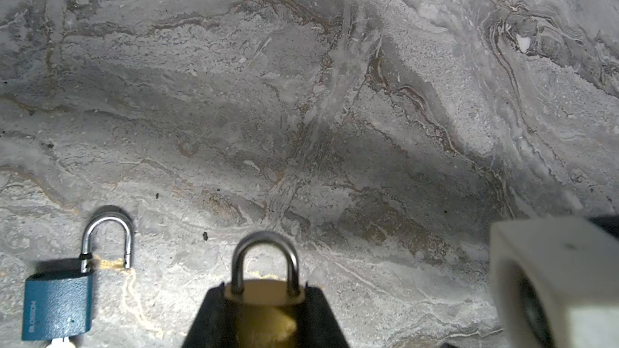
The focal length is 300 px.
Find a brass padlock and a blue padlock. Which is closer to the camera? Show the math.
Brass padlock: at (264, 301), depth ≈ 8.2 cm
Blue padlock: at (58, 292), depth ≈ 18.8 cm
Comparison: 8.2 < 18.8
Answer: brass padlock
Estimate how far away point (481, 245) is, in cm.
30.3
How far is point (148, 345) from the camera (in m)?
0.214
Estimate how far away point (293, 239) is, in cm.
24.7
